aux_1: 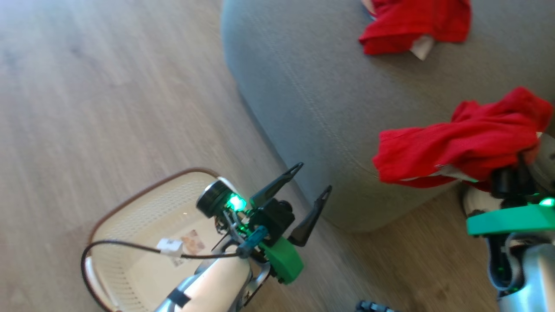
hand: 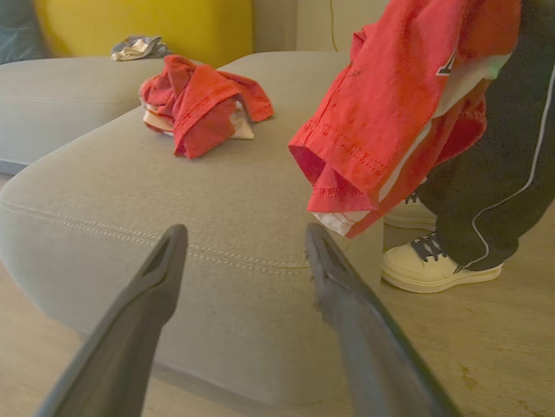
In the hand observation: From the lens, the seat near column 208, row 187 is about 35.3 cm away.
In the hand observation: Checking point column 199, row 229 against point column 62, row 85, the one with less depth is point column 199, row 229.
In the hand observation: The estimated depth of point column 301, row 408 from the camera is 48.9 cm.
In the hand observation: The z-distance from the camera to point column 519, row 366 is 55.2 cm.
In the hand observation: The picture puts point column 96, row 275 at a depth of 35.2 cm.
